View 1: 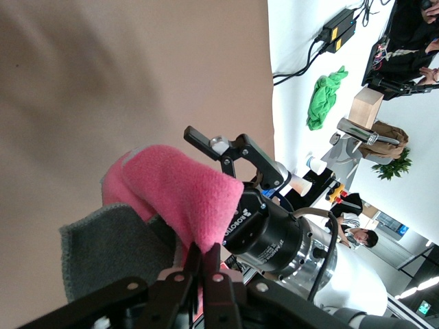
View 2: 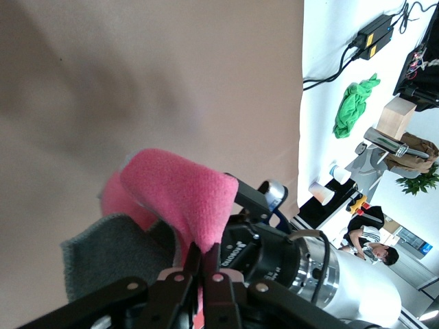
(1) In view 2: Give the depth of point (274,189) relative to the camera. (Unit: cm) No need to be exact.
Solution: 30 centimeters
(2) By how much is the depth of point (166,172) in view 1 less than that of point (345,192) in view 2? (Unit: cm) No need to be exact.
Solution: 148 centimeters
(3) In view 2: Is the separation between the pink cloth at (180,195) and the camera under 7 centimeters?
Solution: No
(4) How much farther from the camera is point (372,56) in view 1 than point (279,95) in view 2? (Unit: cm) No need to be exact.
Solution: 46 centimeters
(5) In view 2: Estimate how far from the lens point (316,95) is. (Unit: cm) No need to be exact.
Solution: 76 centimeters
